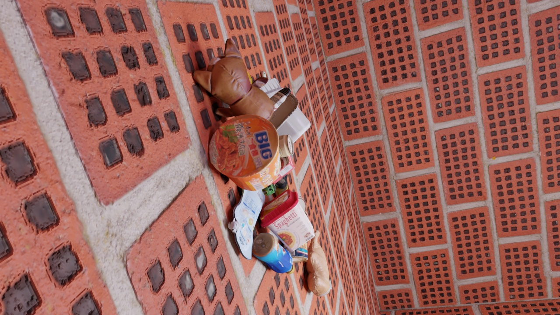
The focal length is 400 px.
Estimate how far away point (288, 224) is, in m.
0.989
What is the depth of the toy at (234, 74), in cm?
90.4
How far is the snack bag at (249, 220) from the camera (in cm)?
94.1
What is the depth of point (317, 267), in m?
1.385
